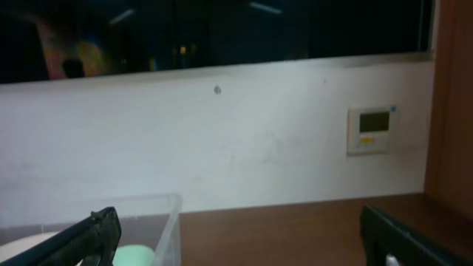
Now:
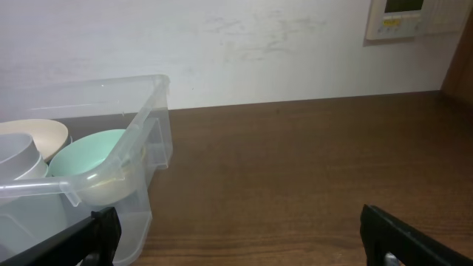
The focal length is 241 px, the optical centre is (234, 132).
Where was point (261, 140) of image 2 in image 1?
[262, 251]
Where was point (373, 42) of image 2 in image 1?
[355, 154]
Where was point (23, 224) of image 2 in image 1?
out of view
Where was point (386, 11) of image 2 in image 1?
[360, 131]
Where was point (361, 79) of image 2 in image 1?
[349, 184]
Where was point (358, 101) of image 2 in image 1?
[349, 205]
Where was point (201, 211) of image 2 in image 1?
out of view
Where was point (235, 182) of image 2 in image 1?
out of view
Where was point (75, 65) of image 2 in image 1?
[99, 175]
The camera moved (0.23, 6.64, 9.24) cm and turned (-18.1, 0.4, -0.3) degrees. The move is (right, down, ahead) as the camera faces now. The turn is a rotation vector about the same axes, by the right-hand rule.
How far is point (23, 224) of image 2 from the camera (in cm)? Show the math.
Match in image 1: out of view, so can't triangulate
Depth by eye ≈ 22.4 cm
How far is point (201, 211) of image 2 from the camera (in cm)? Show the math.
Match in image 1: out of view, so can't triangulate
Depth by eye ≈ 31.8 cm
